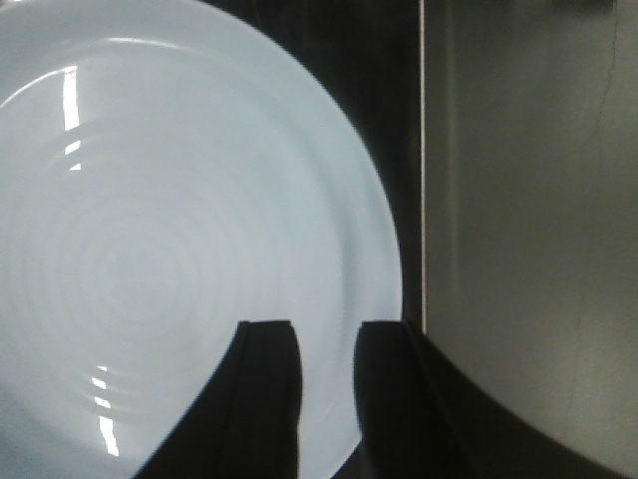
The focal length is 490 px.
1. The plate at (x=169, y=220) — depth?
About 17.8 centimeters
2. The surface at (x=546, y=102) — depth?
About 87.0 centimeters
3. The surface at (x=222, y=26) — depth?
About 15.5 centimeters
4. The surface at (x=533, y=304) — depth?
About 91.1 centimeters
